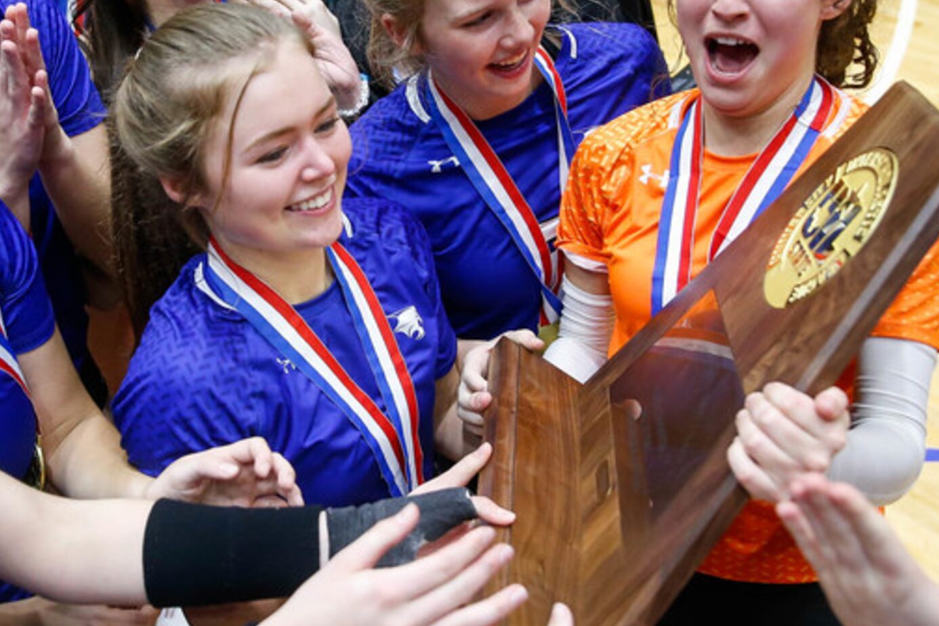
**I'd like the distance from the camera to the medal with red white blue ribbon at pixel (x=505, y=183).
Options: 126.4 cm | 264.7 cm**
126.4 cm

**Distance of the gold seal on trophy at pixel (x=830, y=227) from the lens?
Options: 58.2 cm | 86.1 cm**
86.1 cm

**The wooden trophy plaque at pixel (x=694, y=374) is how far from the camera?
Options: 431.4 cm | 90.3 cm | 197.4 cm | 41.3 cm**
90.3 cm

**distance from camera to point (x=295, y=364)?
Options: 190.2 cm | 107.7 cm | 60.9 cm**
107.7 cm

**I want to know how far point (x=575, y=73) is from the camera.
Options: 63.2 cm | 132.6 cm | 278.1 cm | 30.2 cm**
132.6 cm

**Guess how far point (x=265, y=313) is from the lens.
Options: 108.5 cm | 55.5 cm**
108.5 cm

